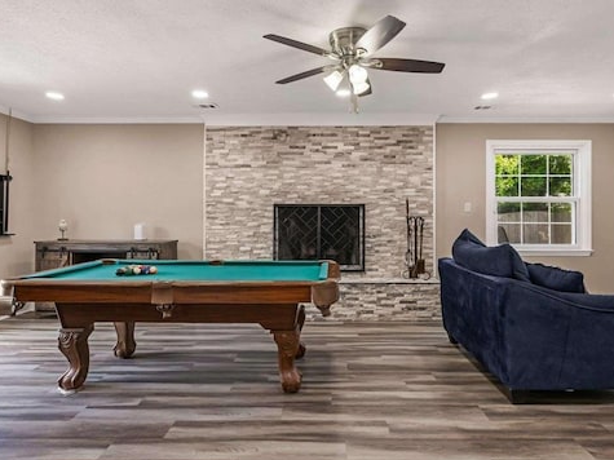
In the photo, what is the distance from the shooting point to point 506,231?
224 inches

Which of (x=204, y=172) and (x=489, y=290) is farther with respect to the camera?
(x=204, y=172)

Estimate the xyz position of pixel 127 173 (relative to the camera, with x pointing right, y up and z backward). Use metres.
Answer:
(-2.16, 0.68, -5.81)

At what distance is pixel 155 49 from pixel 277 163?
240 centimetres

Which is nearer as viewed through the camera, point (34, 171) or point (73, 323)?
point (73, 323)

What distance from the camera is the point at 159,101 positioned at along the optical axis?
4.96 meters

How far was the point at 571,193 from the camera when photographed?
5.67m

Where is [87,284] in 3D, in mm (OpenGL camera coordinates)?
(-1242, -309, -2756)

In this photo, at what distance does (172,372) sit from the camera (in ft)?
11.2

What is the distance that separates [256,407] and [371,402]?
26.5 inches

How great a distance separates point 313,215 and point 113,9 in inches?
130

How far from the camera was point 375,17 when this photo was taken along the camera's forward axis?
2.78 metres

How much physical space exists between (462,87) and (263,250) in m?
2.83

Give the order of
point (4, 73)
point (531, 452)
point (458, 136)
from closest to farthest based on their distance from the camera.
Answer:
point (531, 452), point (4, 73), point (458, 136)

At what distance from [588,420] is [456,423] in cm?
72

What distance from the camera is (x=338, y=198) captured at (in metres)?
5.61

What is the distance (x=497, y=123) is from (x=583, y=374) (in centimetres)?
362

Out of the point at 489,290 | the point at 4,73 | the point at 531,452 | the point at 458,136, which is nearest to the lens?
the point at 531,452

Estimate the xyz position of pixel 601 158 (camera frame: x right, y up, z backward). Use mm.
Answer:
(3517, 857, -5539)

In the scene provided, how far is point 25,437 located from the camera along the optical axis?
245 centimetres

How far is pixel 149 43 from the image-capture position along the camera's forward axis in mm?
3282

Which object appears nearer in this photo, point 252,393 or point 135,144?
point 252,393

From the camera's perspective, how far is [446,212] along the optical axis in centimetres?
565
